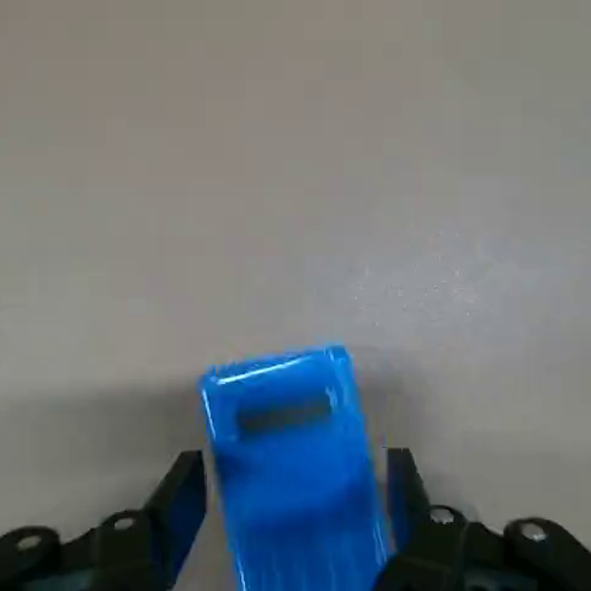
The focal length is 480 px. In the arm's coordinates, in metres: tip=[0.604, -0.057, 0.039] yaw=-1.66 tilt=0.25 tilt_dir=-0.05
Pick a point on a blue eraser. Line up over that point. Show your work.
Blue eraser: at (292, 457)
Going straight down, the gripper lands at: (299, 464)
Error right in the picture ≈ -0.002 m
Error up in the picture ≈ 0.003 m
Picture right, in the arm's axes = (cos(yaw), sin(yaw)) = (cos(-1.66), sin(-1.66)) = (-0.089, -0.996)
Picture up, in the arm's axes = (-sin(yaw), cos(yaw)) = (0.996, -0.089)
Move = error right × picture right + error up × picture up = -0.002 × (-0.089, -0.996) + 0.003 × (0.996, -0.089) = (0.003, 0.002) m
Target = tip + move = (0.604, -0.057) + (0.003, 0.002) = (0.607, -0.055) m
Length of the move = √(0.003² + 0.002²) = 0.004 m
Already lined up (within 0.02 m)? 0.004 < 0.02, so yes
